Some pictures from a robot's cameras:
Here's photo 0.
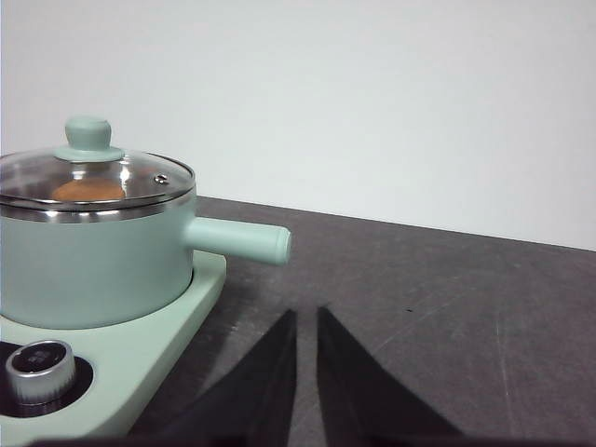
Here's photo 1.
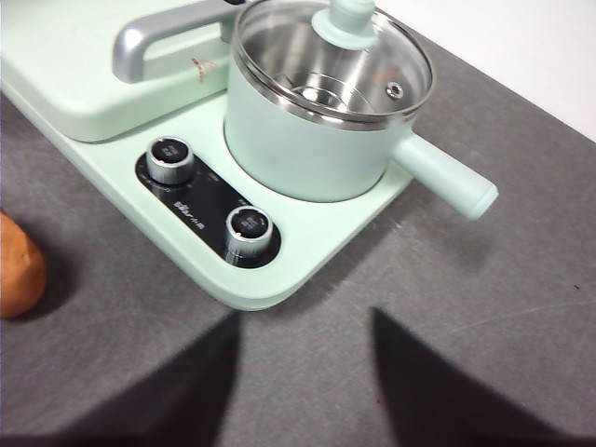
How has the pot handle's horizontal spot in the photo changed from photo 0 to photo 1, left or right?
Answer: Right.
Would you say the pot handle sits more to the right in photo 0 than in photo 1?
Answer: No.
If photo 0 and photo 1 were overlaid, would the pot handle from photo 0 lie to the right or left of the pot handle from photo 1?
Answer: Left.
